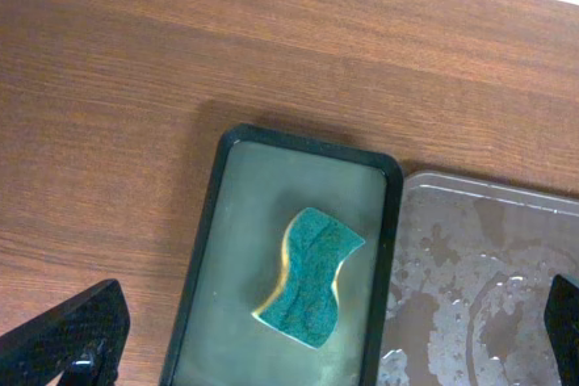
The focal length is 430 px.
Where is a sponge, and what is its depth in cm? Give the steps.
Position in the image: (300, 311)
Opposite edges: (287, 335), (334, 219)
Apparent size = √((334 - 287)² + (335 - 219)²) = 125 px
Real size ≈ 11.3 cm
Distance = focal length × real size / apparent size = 430 × 11.3 / 125 = 38.9 cm
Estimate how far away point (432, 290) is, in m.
0.451
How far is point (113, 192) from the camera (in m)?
0.414
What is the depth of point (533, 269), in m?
0.480
